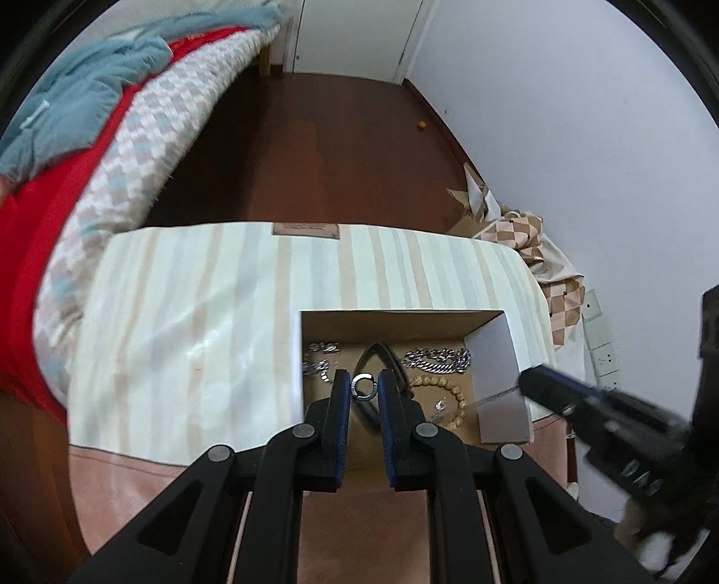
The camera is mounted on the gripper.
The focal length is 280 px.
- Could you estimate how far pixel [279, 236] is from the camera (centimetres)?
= 27.7
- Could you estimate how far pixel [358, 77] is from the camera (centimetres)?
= 158.2
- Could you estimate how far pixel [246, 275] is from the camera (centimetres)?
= 25.0
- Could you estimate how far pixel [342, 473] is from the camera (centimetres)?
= 6.7
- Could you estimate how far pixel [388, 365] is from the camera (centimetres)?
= 23.1
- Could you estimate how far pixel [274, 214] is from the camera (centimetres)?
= 84.9
